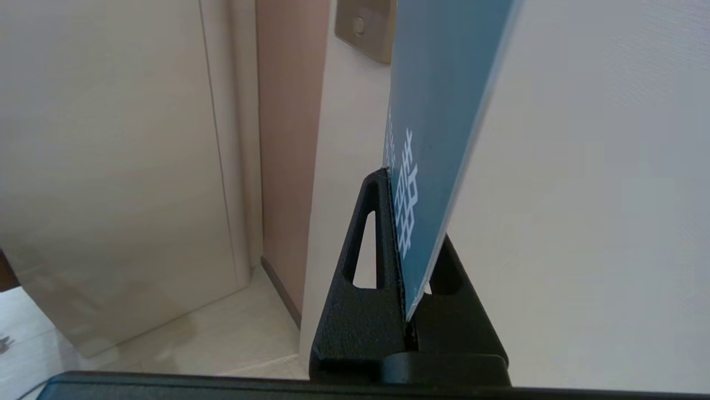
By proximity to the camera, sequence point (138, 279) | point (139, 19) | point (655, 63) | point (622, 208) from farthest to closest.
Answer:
point (138, 279) → point (139, 19) → point (622, 208) → point (655, 63)

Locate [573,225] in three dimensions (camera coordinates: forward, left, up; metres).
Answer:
(0.241, -0.149, -0.016)

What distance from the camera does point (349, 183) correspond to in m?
0.456

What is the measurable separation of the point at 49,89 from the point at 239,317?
71.7 cm

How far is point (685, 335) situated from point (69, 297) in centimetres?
96.6

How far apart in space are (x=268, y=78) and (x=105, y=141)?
1.023ft

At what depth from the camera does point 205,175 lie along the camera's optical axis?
2.564 ft

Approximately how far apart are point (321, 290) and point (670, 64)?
58.3 cm

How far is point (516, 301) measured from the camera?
11.94 inches

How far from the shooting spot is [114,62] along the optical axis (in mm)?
549

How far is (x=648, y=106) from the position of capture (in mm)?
186

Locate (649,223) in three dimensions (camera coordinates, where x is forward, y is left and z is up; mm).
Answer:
(205, -171, -13)

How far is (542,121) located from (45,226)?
787 millimetres

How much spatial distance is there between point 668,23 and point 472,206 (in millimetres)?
172

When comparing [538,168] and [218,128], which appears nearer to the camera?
[538,168]

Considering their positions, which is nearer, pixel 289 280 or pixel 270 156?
pixel 270 156

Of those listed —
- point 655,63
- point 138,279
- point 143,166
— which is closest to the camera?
point 655,63

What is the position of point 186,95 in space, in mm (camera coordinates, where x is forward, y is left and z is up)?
(650, 308, 193)

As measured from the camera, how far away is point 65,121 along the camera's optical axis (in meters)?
0.555

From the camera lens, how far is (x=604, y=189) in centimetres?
21.8

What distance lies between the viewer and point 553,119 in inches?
8.95

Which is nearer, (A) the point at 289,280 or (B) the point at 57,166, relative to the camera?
(B) the point at 57,166

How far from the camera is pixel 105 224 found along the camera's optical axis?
2.294 feet
